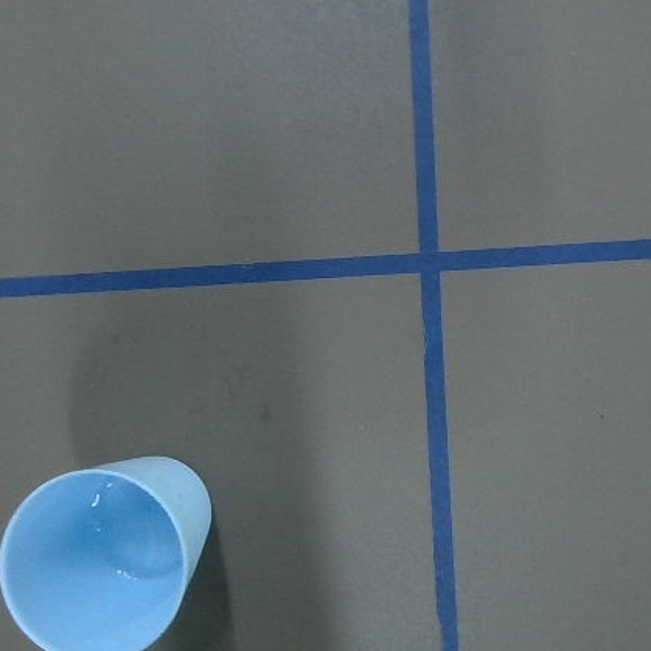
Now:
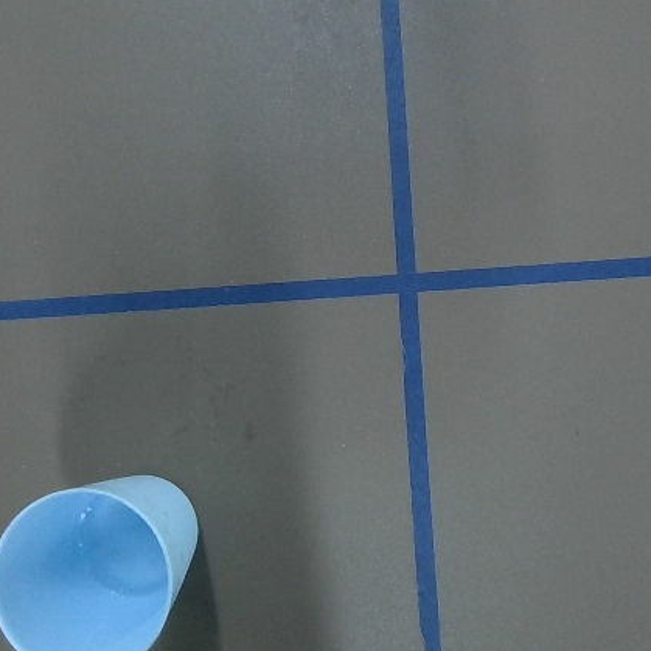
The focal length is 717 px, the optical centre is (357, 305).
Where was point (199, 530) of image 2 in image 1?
[213, 513]
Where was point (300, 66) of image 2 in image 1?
[320, 35]
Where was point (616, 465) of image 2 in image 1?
[641, 451]
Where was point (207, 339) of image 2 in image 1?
[222, 318]
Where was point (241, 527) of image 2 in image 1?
[256, 511]
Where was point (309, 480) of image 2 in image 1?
[326, 464]
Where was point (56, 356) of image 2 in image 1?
[67, 334]
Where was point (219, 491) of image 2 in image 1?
[234, 474]
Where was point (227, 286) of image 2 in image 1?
[243, 264]
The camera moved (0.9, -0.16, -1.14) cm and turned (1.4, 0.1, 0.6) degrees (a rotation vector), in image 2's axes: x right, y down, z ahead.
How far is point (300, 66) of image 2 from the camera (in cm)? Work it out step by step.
Same point in image 1: (320, 35)
Lens distortion: small
Corrected for the turn = (320, 35) rotated by (-1.4, -0.1, -0.6) degrees = (316, 55)
Shift in x = 316 - 300 = 16 px
Pixels from centre = 316 - 357 = -41 px
Depth = (focal length · move right - pixels from centre · move ahead) / shift = (717 · 0.9 - (-41) · (-1.14)) / 16 = (645.3 - 46.74) / 16 = 598.56 / 16 = 37.4 cm
